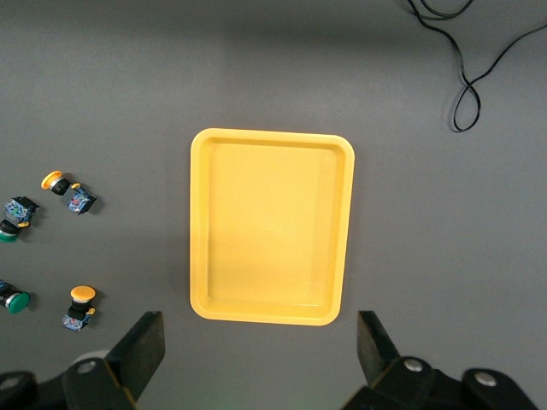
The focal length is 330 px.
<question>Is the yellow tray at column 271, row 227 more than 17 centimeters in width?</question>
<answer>Yes.</answer>
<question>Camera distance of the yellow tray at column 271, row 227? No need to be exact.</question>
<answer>Around 23 inches.</answer>
